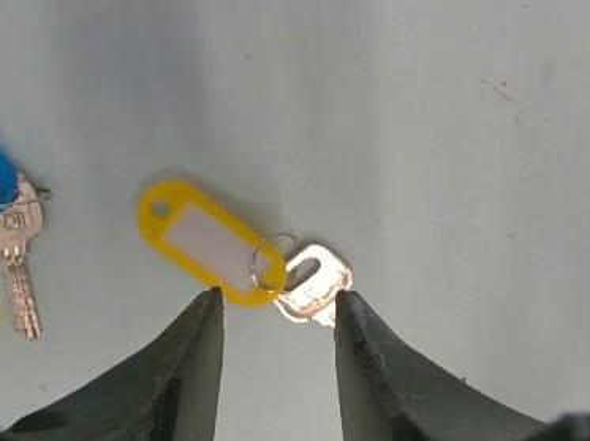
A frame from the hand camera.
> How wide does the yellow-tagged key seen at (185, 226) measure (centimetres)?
2.2 cm
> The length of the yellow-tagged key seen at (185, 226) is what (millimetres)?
51 mm
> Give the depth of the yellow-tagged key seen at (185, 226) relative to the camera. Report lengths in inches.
7.2 in
